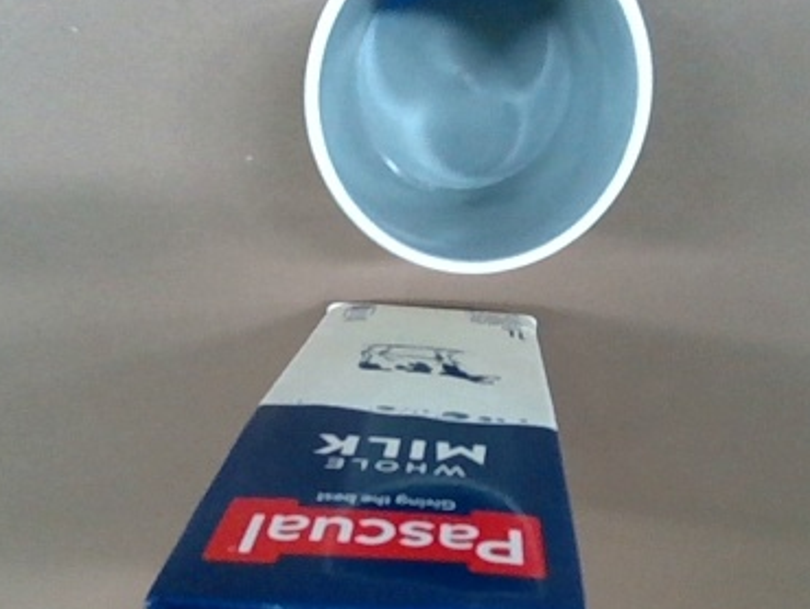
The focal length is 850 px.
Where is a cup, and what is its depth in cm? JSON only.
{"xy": [478, 71], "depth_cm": 28.5}
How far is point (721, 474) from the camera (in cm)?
34.7
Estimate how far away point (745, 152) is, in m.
0.296
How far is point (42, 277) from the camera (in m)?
0.312
